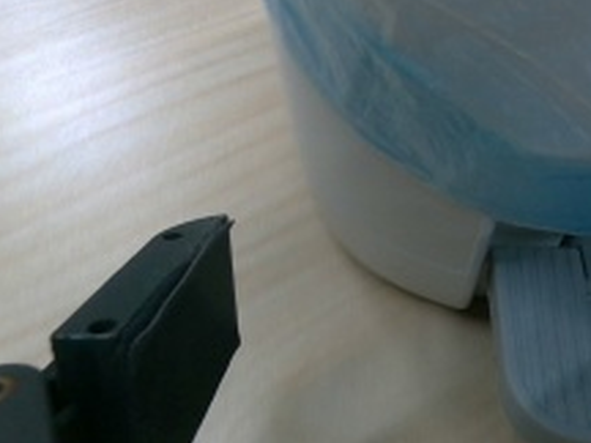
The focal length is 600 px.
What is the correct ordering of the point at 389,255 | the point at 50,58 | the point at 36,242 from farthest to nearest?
the point at 50,58 → the point at 36,242 → the point at 389,255

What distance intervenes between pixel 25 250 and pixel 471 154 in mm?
121

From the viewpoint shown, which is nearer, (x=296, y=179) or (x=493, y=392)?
(x=493, y=392)

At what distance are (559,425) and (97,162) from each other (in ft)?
0.449

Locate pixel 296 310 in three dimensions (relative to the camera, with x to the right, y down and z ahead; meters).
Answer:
(0.001, 0.021, 0.142)

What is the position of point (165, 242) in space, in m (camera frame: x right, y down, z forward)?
(-0.019, 0.003, 0.093)

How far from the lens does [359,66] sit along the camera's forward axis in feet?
0.268

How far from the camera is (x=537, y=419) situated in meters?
0.097

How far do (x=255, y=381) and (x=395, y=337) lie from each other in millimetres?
32

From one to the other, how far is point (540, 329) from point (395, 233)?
3.9cm

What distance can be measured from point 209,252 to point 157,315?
1.7cm

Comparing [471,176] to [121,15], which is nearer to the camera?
[471,176]

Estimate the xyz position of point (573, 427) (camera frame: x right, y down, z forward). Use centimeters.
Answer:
(4.9, 3.7, 10.0)

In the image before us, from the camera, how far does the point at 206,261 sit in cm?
9.1

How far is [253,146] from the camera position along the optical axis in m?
0.175

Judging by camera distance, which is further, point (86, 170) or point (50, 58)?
point (50, 58)

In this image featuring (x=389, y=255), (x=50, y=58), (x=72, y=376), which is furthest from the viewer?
(x=50, y=58)

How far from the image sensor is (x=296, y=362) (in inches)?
5.29

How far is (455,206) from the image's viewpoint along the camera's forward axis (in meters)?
0.111

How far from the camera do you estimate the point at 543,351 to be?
93 mm

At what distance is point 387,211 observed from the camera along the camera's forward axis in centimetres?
12.2

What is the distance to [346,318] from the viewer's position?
0.140 meters
